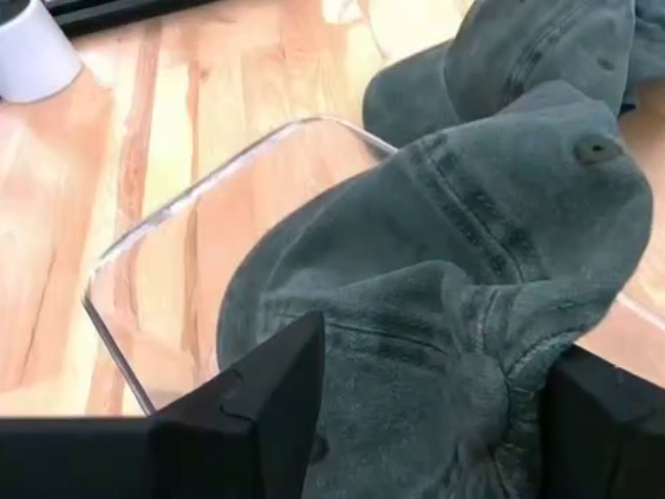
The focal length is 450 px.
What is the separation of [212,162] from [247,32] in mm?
208

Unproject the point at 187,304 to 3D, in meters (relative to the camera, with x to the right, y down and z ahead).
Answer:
(-0.101, 0.039, 0.322)

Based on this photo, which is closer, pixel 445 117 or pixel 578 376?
pixel 578 376

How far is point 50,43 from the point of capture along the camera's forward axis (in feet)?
1.63

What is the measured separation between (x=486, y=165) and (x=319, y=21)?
459mm

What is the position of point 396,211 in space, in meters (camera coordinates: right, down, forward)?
(0.019, -0.011, 0.129)

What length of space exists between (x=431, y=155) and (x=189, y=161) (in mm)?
331

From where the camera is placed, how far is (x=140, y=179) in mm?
406

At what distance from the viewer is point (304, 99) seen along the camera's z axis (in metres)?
0.43

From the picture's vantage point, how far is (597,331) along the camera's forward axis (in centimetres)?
25.3

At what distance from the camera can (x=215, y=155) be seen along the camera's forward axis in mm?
406

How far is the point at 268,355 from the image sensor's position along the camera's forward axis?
0.261ft

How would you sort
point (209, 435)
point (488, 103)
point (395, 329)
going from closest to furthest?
point (209, 435) < point (395, 329) < point (488, 103)

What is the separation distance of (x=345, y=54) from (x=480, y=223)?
1.297 feet

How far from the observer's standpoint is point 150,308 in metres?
0.33

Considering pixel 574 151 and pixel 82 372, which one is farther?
pixel 82 372

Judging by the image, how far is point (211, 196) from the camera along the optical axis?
378 mm

